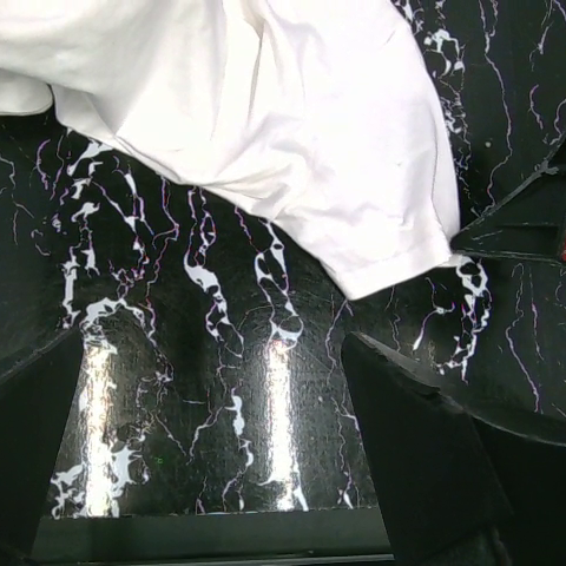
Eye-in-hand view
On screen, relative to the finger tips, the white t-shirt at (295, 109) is higher.
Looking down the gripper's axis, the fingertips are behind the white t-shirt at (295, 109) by 27.2 cm.
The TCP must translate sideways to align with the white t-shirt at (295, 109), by 6.4 cm to the right.
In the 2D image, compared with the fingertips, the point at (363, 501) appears lower.
